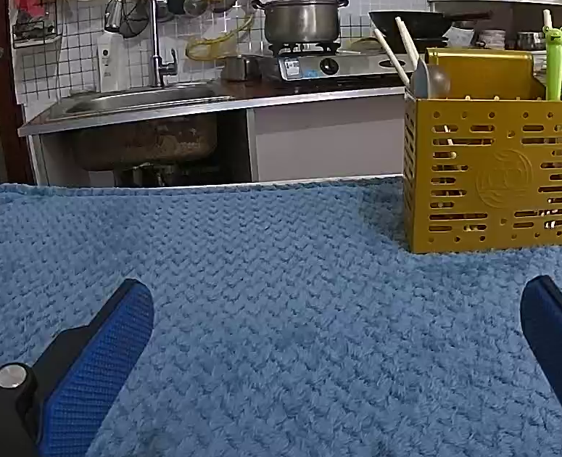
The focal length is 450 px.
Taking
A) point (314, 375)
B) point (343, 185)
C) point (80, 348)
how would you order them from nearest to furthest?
point (80, 348)
point (314, 375)
point (343, 185)

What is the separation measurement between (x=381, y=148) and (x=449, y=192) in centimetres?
104.7

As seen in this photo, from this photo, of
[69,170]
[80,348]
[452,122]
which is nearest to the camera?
[80,348]

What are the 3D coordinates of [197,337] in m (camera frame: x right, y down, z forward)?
(-0.055, 0.072, 0.285)

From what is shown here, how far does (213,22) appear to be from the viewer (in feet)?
4.951

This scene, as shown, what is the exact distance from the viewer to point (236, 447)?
0.671ft

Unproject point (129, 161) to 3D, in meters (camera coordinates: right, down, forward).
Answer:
(-0.421, -0.173, 1.181)

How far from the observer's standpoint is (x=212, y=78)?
1588mm

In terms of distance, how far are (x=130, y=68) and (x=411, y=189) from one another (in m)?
1.416

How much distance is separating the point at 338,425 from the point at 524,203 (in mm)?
242

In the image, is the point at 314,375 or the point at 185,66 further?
the point at 185,66

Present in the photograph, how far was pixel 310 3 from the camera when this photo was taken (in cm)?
123.0

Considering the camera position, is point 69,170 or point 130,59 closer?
point 69,170

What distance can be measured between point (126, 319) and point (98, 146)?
116.0cm

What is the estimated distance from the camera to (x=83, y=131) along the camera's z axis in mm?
1108

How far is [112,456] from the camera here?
196 millimetres

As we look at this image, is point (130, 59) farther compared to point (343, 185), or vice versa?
point (130, 59)

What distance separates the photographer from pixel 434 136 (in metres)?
0.322

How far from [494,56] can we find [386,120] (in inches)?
38.68

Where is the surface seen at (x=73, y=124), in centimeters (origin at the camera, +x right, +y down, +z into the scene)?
(-53.2, -24.2, 102.8)

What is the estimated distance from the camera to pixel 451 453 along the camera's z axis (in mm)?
185

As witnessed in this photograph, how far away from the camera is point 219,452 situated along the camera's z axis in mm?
201

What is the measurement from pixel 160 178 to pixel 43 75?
62.6 centimetres
